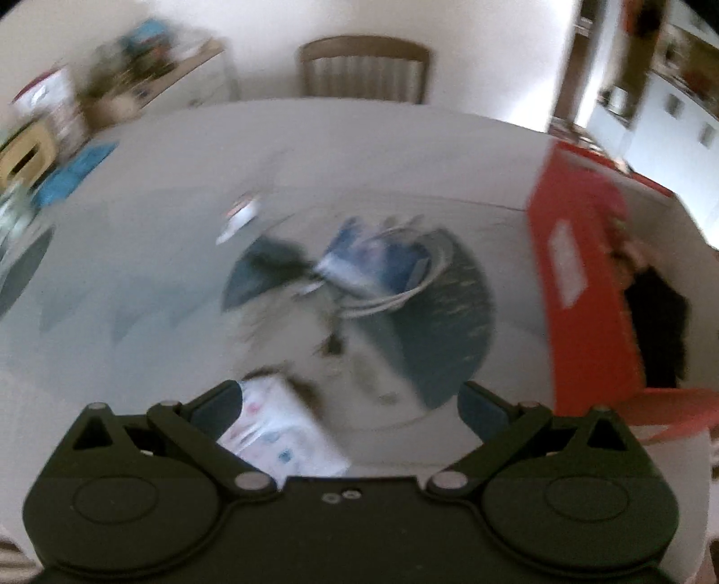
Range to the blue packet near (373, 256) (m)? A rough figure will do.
0.27
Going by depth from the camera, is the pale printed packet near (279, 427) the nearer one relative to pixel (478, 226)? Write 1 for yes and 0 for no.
1
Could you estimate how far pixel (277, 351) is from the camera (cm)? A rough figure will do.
26
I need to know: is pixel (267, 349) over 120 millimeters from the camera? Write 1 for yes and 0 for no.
1
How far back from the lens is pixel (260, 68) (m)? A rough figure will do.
1.01
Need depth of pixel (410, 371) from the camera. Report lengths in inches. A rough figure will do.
10
